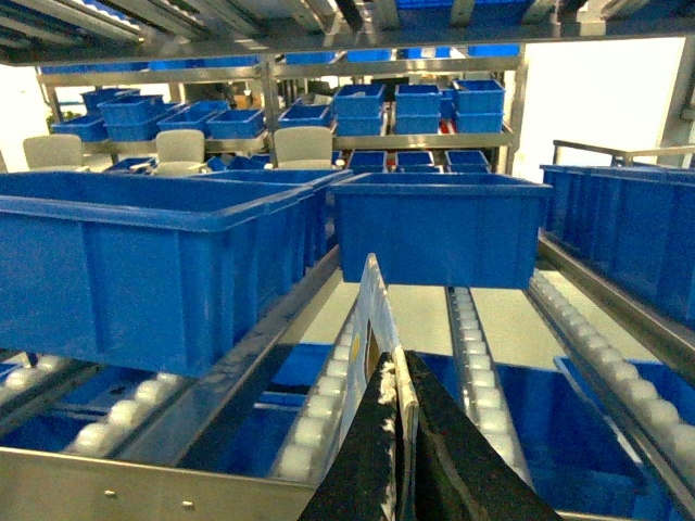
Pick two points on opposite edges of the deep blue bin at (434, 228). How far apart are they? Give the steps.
Actual span ≈ 32.7 cm
Opposite edges: (337, 225), (536, 232)
Span in pixels = sqrt((536 - 337)^2 + (232 - 225)^2) = 199 px
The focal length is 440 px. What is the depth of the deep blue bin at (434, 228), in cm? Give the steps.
Distance from the camera = focal length * actual span / span in pixels = 440 * 32.7 / 199 = 72.3 cm
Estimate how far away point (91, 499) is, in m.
0.28
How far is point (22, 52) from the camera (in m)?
1.08
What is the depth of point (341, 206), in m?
0.73
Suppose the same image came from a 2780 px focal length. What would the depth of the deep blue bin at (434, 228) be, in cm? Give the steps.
Distance from the camera = focal length * actual span / span in pixels = 2780 * 32.7 / 199 = 456.8 cm
